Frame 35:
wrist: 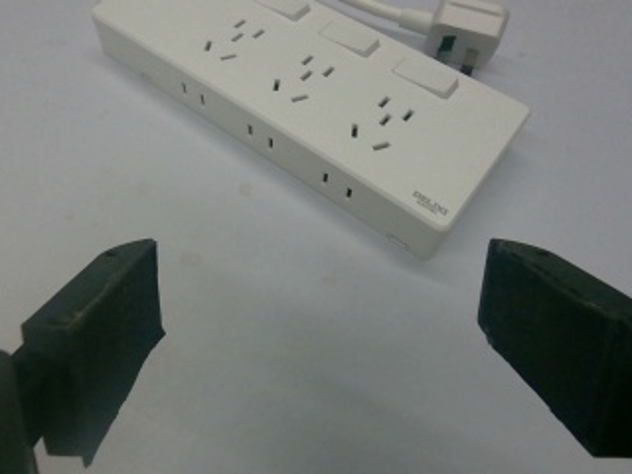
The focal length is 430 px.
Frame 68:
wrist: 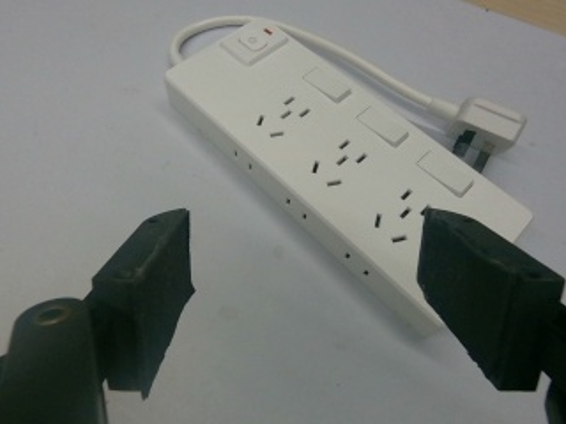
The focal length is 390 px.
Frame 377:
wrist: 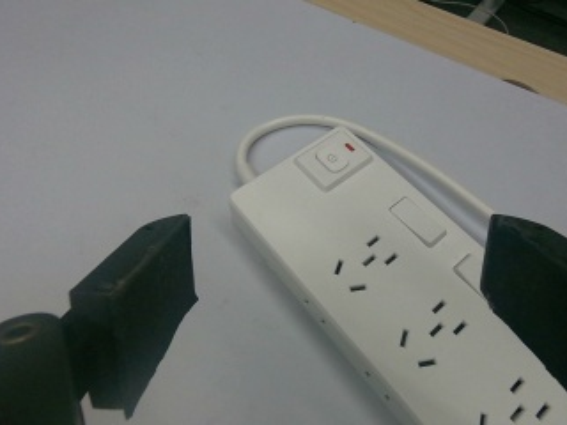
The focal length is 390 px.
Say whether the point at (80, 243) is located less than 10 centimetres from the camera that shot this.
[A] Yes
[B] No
[B] No
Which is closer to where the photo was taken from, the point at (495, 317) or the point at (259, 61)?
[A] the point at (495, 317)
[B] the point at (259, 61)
[A] the point at (495, 317)
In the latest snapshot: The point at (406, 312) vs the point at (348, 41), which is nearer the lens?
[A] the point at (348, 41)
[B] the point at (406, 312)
[B] the point at (406, 312)
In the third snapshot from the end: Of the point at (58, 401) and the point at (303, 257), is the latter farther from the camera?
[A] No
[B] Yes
[B] Yes
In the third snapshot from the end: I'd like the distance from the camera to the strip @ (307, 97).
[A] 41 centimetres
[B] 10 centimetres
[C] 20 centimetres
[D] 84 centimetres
[C] 20 centimetres
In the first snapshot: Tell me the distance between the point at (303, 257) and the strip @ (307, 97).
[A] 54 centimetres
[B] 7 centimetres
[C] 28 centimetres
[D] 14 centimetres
[B] 7 centimetres
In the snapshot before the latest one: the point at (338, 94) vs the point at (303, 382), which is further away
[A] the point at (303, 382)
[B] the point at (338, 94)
[B] the point at (338, 94)
